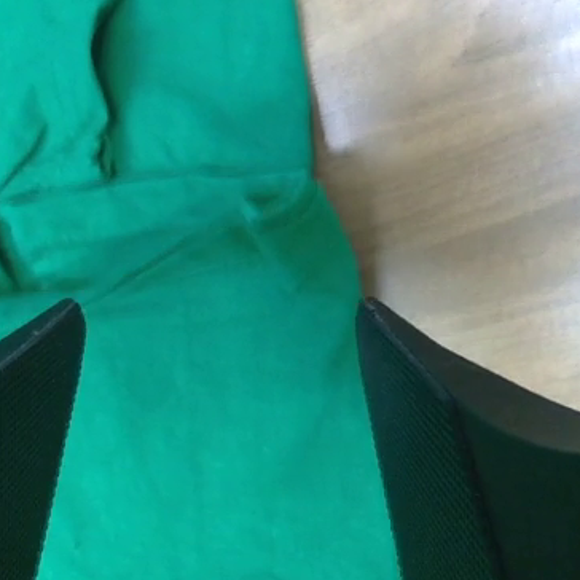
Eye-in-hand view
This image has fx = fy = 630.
With respect to the gripper tips, the lateral displacement of the green cloth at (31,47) is 0.066 m left.
